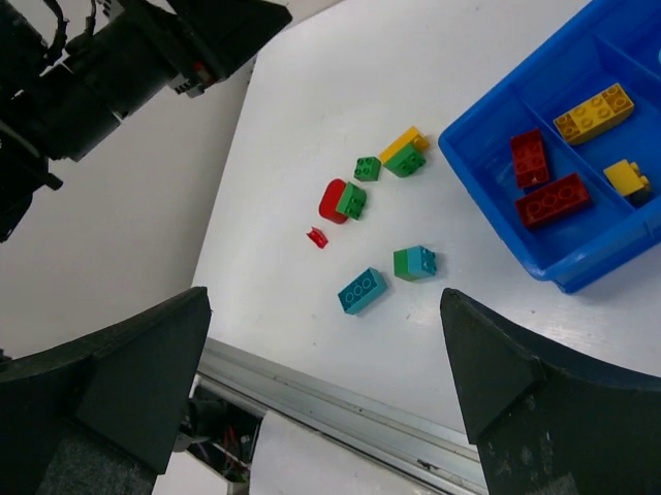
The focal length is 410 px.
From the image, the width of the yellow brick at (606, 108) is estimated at 3cm.
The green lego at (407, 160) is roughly 4cm across.
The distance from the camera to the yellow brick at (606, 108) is 38cm.
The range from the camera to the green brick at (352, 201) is 58cm.
